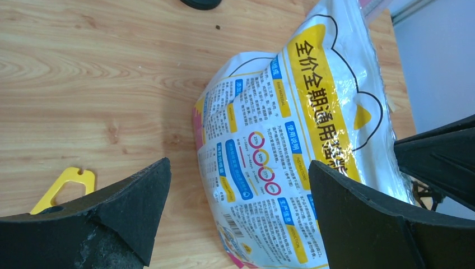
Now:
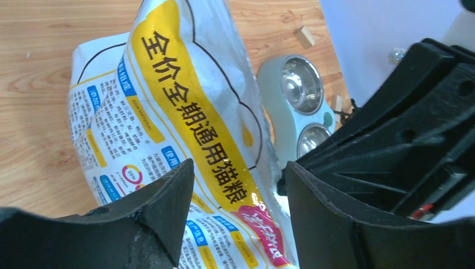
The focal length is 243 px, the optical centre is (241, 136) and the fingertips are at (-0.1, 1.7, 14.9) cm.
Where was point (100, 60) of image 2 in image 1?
[251, 64]
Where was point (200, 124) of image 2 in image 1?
[321, 107]
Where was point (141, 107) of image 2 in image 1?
[282, 87]
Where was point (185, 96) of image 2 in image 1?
[318, 82]
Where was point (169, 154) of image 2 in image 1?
[290, 128]
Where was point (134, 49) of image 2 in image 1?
[288, 49]
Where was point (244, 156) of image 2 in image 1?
[351, 137]
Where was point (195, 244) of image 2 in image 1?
[283, 221]
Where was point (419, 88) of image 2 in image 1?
out of view
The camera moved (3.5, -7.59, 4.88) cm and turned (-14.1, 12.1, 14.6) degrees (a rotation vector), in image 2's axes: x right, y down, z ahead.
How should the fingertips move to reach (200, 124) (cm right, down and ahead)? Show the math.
Match in image 1: (321, 107)
Lens distortion: small
With the camera's turn undone = (321, 107) rotated by (14.1, -12.1, -14.6) degrees = (253, 33)
Disparity in y = 33 − 124 = -91 px
Pixels from centre = 33 − 136 = -103 px
Depth = (focal length × move down − pixels from centre × move ahead) / disparity = (243 × (-7.59) − (-103) × 4.88) / (-91) = (-1844.37 − (-502.64)) / (-91) = -1341.73 / (-91) = 14.7 cm
Right of the camera = (x − centre x) × depth / focal length = (200 − 241) × 14.7 / 243 = -2.5 cm
Down from the camera = (y − centre y) × depth / focal length = (124 − 136) × 14.7 / 243 = -0.7 cm
From the fingertips = (right, down, depth) − fingertips = (-2.5, -0.7, 14.7) − (-0.1, 1.7, 14.9) = (-2.4, -2.4, -0.2) cm
If I closed now, would that point be between the fingertips? no
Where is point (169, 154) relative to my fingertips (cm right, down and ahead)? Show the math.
Match in image 1: (290, 128)
Lens distortion: small
With the camera's turn undone = (290, 128) rotated by (14.1, -12.1, -14.6) degrees = (228, 62)
Disparity in y = 62 − 154 = -92 px
Pixels from centre = 62 − 136 = -74 px
Depth = (focal length × move down − pixels from centre × move ahead) / disparity = (243 × (-7.59) − (-74) × 4.88) / (-92) = (-1844.37 − (-361.12)) / (-92) = -1483.25 / (-92) = 16.1 cm
Right of the camera = (x − centre x) × depth / focal length = (169 − 241) × 16.1 / 243 = -4.8 cm
Down from the camera = (y − centre y) × depth / focal length = (154 − 136) × 16.1 / 243 = 1.2 cm
From the fingertips = (right, down, depth) − fingertips = (-4.8, 1.2, 16.1) − (-0.1, 1.7, 14.9) = (-4.7, -0.5, 1.2) cm
If I closed now, would that point be between the fingertips? maybe
